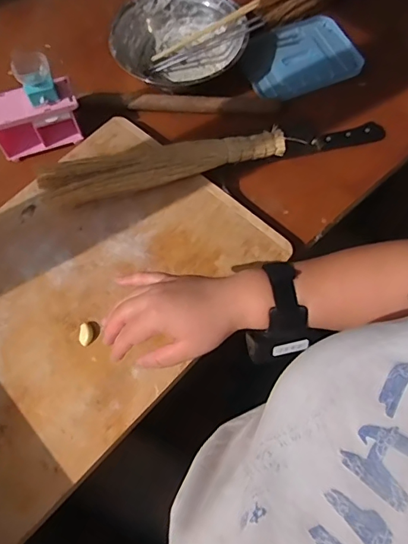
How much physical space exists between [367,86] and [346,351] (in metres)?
0.663

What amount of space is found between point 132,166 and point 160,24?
1.206ft

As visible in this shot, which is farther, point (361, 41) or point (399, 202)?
point (399, 202)

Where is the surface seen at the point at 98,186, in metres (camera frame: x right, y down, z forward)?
(-0.150, -0.121, 0.677)

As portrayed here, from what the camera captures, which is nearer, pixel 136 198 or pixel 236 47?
pixel 136 198

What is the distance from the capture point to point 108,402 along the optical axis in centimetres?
58.3

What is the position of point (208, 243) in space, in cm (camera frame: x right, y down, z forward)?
(0.7, -4.2, 69.1)

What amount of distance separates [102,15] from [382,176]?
2.062 ft

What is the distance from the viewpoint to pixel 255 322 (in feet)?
1.440

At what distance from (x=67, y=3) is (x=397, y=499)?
1060 millimetres

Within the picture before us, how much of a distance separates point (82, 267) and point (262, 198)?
0.290m

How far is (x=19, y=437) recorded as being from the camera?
586mm

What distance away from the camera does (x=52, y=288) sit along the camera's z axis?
661 mm

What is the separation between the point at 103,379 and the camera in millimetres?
602

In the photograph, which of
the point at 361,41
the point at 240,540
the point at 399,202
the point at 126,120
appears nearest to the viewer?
the point at 240,540

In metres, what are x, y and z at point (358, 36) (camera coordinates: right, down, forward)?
(0.284, -0.434, 0.874)

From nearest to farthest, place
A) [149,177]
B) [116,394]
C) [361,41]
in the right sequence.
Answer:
[116,394] → [149,177] → [361,41]

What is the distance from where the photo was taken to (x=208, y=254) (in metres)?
0.683

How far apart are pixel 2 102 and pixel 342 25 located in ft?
2.042

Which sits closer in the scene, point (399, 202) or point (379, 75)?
point (379, 75)

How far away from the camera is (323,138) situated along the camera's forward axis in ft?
2.519

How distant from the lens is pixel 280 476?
0.276m

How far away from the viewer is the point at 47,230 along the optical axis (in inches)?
27.39
